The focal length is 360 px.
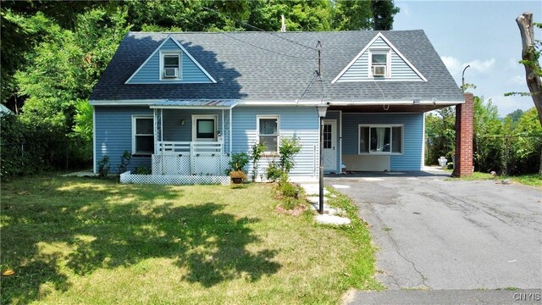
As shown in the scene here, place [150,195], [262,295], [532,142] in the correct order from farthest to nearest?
[532,142] > [150,195] > [262,295]

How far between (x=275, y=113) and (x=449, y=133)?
1047 cm

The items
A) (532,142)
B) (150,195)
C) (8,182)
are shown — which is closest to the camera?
(150,195)

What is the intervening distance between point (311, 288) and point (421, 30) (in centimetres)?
1667

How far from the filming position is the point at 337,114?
15914 millimetres

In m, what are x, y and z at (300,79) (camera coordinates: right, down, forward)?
(1.21, -3.03, 15.04)

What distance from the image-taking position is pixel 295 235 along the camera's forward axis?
6309 millimetres

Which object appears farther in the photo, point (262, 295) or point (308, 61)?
point (308, 61)

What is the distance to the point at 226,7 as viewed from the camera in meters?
7.85

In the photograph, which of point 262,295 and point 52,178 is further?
point 52,178

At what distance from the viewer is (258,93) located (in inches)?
556

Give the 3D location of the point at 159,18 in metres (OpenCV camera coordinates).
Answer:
(-8.37, -10.08, 27.33)

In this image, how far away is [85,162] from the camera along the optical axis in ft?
60.2

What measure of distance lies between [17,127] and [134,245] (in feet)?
35.9

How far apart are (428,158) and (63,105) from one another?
834 inches

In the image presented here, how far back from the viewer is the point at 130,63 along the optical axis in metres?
16.1

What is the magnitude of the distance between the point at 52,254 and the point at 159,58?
1098 centimetres

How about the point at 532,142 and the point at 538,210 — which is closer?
the point at 538,210

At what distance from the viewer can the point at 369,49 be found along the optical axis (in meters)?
15.2

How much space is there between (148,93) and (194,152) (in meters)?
3.39

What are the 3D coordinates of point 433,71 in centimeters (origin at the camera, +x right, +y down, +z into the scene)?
(689, -343, 1545)

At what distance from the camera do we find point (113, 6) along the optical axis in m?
9.08

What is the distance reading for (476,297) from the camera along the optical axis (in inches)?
166
